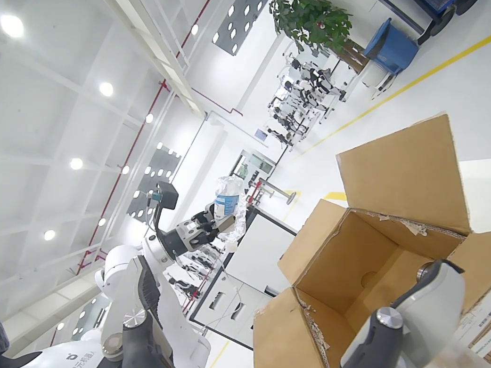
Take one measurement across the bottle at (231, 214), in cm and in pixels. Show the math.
Actual size ≈ 7.1 cm
Edges: (214, 214), (245, 214)
Apparent size = 245 − 214 = 31 px
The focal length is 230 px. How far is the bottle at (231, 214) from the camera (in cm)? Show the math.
Distance from the camera = focal length × actual size / apparent size = 230 × 7.1 / 31 = 52.7 cm
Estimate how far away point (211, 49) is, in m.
4.525
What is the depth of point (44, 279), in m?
3.507
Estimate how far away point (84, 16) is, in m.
2.327
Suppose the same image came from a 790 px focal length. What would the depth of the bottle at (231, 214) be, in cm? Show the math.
Distance from the camera = focal length × actual size / apparent size = 790 × 7.1 / 31 = 180.9 cm
